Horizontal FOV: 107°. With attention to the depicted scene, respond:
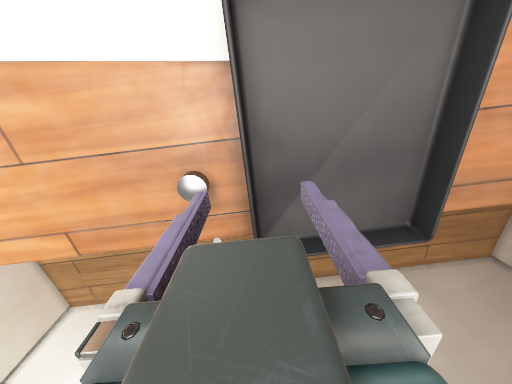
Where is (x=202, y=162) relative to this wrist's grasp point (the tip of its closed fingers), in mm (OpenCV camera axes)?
(-72, -43, 91)

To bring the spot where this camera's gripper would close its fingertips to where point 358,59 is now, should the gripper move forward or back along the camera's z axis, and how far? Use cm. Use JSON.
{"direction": "forward", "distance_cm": 4.4}

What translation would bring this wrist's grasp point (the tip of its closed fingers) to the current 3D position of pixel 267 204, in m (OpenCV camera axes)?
(0.018, 0.016, 0.115)

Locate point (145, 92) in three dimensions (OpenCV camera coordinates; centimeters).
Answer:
(-13.0, -11.7, 22.3)

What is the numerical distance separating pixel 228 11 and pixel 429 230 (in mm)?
364

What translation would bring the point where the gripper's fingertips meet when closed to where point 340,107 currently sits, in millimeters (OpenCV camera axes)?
(105, -106, 64)

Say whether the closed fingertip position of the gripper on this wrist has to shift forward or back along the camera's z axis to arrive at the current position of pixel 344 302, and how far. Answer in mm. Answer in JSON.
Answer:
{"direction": "back", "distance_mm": 114}

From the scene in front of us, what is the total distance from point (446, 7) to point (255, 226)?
0.315 m

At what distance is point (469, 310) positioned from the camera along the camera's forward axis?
109.1 cm

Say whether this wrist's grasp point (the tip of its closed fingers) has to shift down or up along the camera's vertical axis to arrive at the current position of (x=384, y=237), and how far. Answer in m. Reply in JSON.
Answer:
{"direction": "down", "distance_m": 0.067}

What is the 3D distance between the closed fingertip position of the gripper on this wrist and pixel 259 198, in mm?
110

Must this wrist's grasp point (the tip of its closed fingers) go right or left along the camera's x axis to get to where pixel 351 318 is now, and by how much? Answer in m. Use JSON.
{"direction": "right", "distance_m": 0.026}

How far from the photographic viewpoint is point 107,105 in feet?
0.744

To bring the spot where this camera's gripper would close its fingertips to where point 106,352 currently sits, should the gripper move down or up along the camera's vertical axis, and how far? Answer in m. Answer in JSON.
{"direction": "down", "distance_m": 0.039}

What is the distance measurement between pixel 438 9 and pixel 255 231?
31.4cm

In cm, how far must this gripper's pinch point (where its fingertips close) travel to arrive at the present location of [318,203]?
6.0

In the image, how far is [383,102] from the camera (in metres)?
0.233

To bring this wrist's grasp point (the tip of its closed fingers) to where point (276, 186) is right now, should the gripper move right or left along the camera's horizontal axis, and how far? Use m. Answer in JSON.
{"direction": "right", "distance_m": 0.030}

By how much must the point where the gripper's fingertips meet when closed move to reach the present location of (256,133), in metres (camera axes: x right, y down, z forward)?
(0.002, -0.077, 0.072)

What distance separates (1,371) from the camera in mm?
1013
